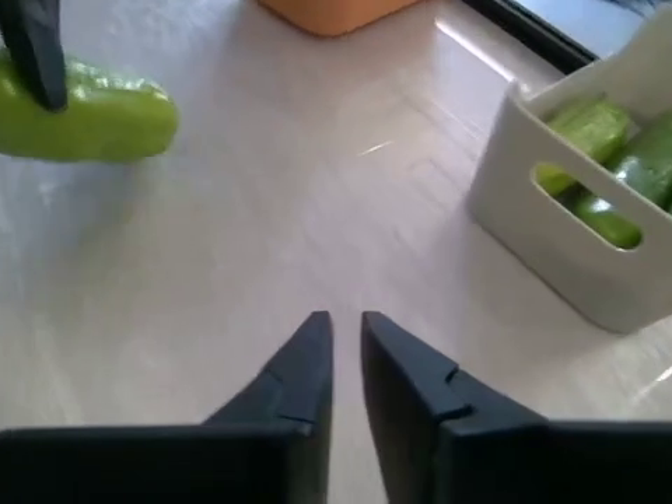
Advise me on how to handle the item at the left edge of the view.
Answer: Grip it gently around the middle so its glossy skin doesn't slip or bruise.
Which is further off, point (132,353) or point (332,151)? Answer in a sentence.
Answer: The more distant is point (332,151).
Please tell me the depth of the grey basket located at (595,266) as seen from the camera. Tell me briefly.
Answer: 22.9 cm.
how far away is point (331,151) from the camera in this shot
Answer in a sentence.
Answer: I'd say 30.6 cm.
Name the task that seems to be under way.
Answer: Sorting or packing green vegetables
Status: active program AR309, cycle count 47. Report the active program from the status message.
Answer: AR309
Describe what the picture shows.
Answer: A gripper's dark jaws point over a pale, shiny surface, with a green vegetable touched by another dark tool on the left, a pale basket of green vegetables on the right and part of an orange container at the top.
How far does the camera sit from point (629,238)? Tell me briefly.
Answer: Roughly 23.7 cm from the viewpoint.
